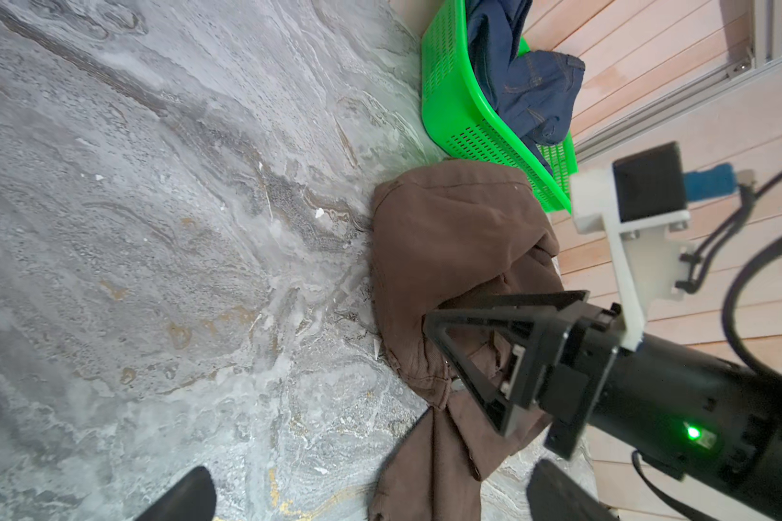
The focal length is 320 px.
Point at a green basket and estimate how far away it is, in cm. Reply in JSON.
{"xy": [464, 124], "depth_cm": 42.0}
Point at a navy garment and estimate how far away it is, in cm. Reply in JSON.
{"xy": [531, 86], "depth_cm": 53.9}
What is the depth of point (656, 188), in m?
0.151
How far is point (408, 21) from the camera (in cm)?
50.4
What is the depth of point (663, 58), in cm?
60.0
